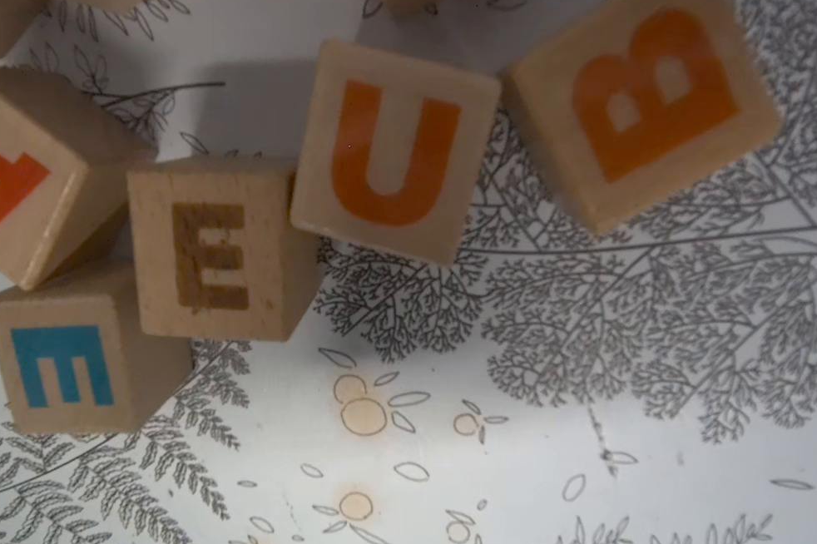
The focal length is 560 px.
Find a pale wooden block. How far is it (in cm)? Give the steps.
Position in the image: (400, 113)
Edge pixels: (305, 131), (478, 173)
Apparent size = √((478 - 305)² + (173 - 131)²) = 178 px
Actual size ≈ 2.9 cm
Depth = focal length × actual size / apparent size = 560 × 2.9 / 178 = 9.1 cm
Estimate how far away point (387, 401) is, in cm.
13.6
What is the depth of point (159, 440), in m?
0.150
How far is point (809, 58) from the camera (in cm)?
10.4
